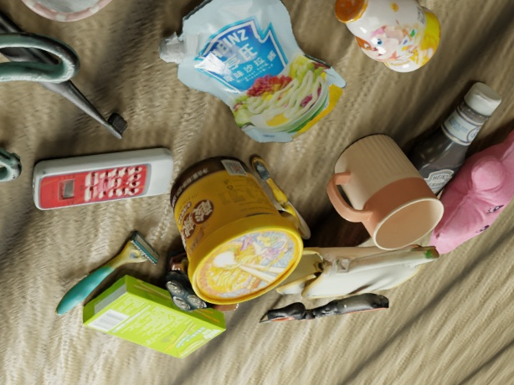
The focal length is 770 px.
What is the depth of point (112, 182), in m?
0.730
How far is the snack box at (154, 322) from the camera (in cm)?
92.4
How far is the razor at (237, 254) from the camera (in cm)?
86.0
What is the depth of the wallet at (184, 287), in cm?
93.3
